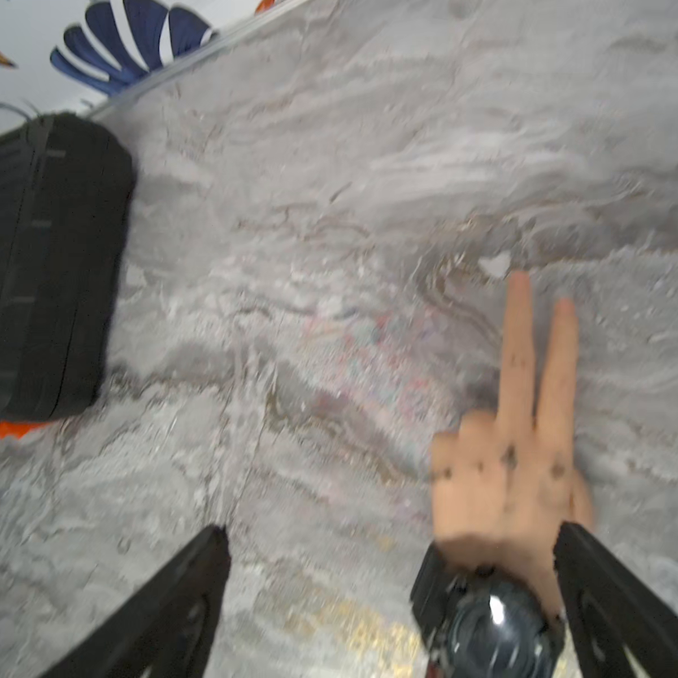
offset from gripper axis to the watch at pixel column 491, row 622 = Right: 0.040 meters; down: 0.086 meters
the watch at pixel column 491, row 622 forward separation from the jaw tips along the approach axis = 0.030 meters
